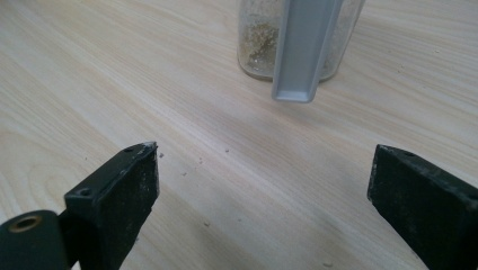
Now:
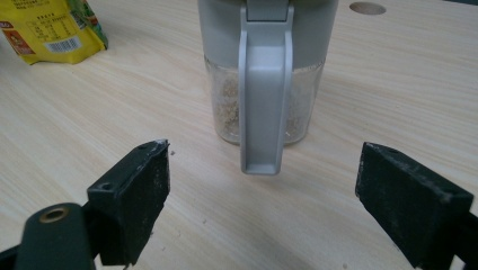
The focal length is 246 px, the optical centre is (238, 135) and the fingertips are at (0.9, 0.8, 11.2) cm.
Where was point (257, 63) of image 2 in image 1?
out of view
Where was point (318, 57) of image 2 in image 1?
out of view
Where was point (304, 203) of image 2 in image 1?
[334, 139]
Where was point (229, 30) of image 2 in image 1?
out of view
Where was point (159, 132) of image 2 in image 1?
[177, 64]
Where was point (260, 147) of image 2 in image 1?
[295, 74]
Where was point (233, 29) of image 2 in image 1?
out of view
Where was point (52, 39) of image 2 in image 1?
out of view
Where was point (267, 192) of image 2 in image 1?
[294, 127]
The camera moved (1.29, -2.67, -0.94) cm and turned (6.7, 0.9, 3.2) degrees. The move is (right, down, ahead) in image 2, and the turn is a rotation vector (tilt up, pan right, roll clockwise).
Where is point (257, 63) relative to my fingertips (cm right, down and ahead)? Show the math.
Same point in image 1: out of view, so can't triangulate
Estimated depth ≈ 10.6 cm
Right of the camera = (x - centre x) · depth / focal length = (257 - 238) · 10.6 / 246 = 0.8 cm
Down from the camera = (y - centre y) · depth / focal length = (63 - 135) · 10.6 / 246 = -3.1 cm
From the fingertips = (right, down, depth) - fingertips = (0.8, -3.1, 10.6) - (0.9, 0.8, 11.2) = (-0.1, -3.9, -0.6) cm
Between the fingers? no
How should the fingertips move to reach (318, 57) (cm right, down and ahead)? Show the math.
Same point in image 1: out of view, so can't triangulate
Estimated depth ≈ 13.6 cm
Right of the camera = (x - centre x) · depth / focal length = (318 - 238) · 13.6 / 246 = 4.4 cm
Down from the camera = (y - centre y) · depth / focal length = (57 - 135) · 13.6 / 246 = -4.3 cm
From the fingertips = (right, down, depth) - fingertips = (4.4, -4.3, 13.6) - (0.9, 0.8, 11.2) = (3.5, -5.1, 2.4) cm
Between the fingers? no
